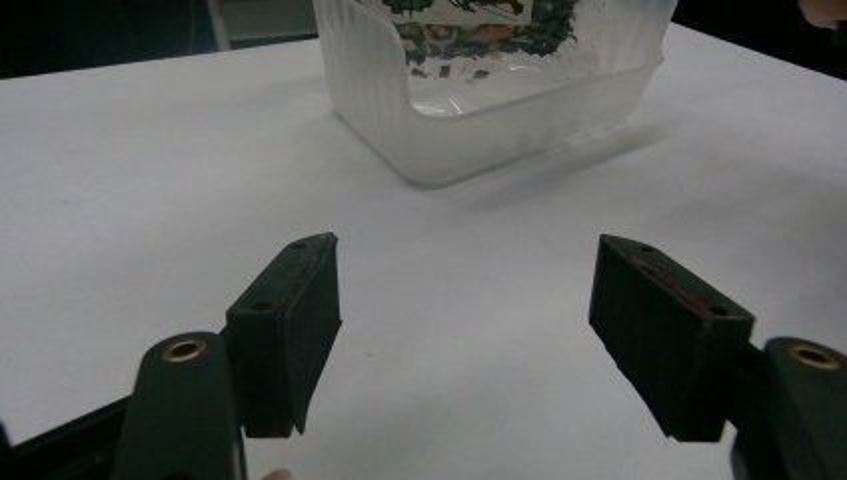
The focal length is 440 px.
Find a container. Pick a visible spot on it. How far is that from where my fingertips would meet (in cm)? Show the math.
Where the fingertips would meet: at (460, 269), depth ≈ 11.4 cm
Container: at (450, 121), depth ≈ 23.0 cm
Forward = object depth - fingertip depth = 23.0 - 11.4 = 11.6 cm
Right of the fingertips ≈ 0.5 cm
Down from the fingertips ≈ -7.1 cm
Distance = √(forward² + right² + down²) = √(11.6² + 0.5² + (-7.1)²) = 13.6 cm
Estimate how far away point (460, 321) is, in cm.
20.0
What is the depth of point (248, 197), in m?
0.251
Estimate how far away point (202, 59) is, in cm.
37.6
